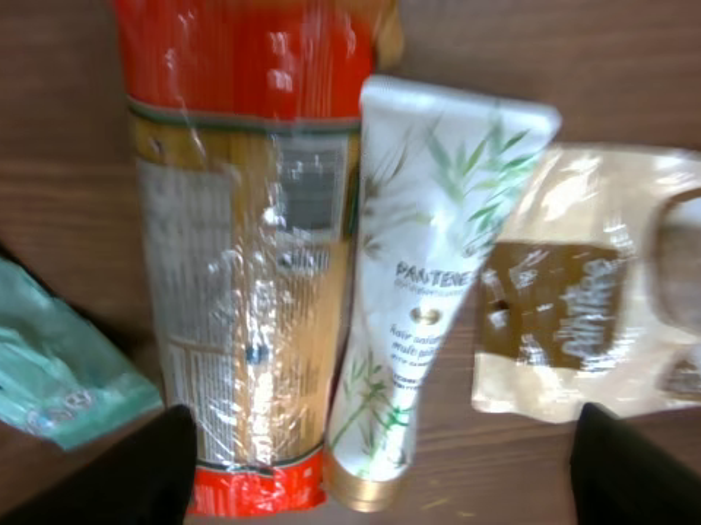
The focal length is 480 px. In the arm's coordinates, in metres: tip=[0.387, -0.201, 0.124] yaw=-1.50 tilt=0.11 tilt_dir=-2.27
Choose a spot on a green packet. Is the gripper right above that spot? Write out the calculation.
Green packet: at (5, 350)
Spot straight below the gripper: (347, 204)
Gap right in the picture ≈ -0.152 m
Gap up in the picture ≈ -0.062 m
Picture right, in the arm's axes = (cos(yaw), sin(yaw)) = (cos(-1.50), sin(-1.50)) = (0.071, -0.997)
Picture up, in the arm's axes = (-sin(yaw), cos(yaw)) = (0.997, 0.071)
Move = gap right * picture right + gap up * picture up = -0.152 * (0.071, -0.997) + (-0.062) * (0.997, 0.071) = (-0.073, 0.147) m
Goal = tip + move = (0.387, -0.201) + (-0.073, 0.147) = (0.314, -0.054) m
Distance to move = sqrt((-0.073)^2 + 0.147^2) = 0.164 m
Lined up (within 0.02 m)? 0.164 >= 0.02, so no
